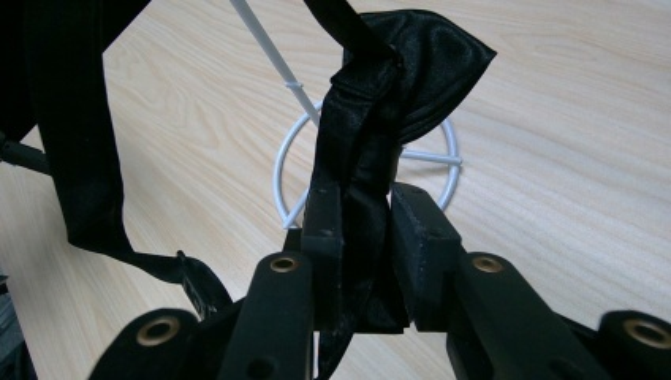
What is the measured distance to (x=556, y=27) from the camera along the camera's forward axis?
0.775 ft

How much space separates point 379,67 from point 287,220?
0.162 meters

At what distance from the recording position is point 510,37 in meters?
0.246

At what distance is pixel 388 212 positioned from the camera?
9.9 centimetres

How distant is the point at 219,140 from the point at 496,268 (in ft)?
0.938

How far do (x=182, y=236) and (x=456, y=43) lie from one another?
25.9cm

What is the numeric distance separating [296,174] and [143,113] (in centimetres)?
22.1

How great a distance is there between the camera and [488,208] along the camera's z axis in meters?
0.206

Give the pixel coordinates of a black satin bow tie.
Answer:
(372, 119)

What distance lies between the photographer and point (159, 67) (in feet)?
1.302

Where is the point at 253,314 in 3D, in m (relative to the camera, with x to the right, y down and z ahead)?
(-0.013, 0.021, 0.057)

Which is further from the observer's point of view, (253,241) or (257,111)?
(257,111)

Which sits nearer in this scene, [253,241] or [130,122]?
[253,241]

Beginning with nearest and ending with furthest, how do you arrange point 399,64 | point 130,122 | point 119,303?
point 399,64 → point 119,303 → point 130,122

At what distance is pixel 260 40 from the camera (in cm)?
15.6

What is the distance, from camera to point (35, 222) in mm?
366

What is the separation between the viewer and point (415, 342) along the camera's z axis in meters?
0.192

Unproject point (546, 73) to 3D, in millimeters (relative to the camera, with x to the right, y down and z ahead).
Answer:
(140, -77, 226)
